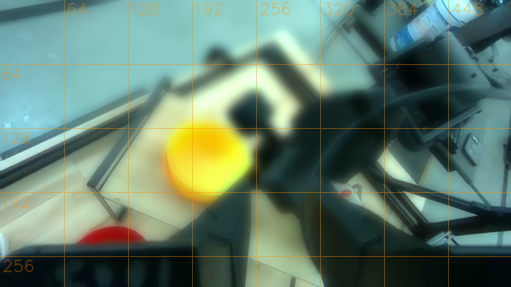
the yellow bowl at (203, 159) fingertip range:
12.2 in
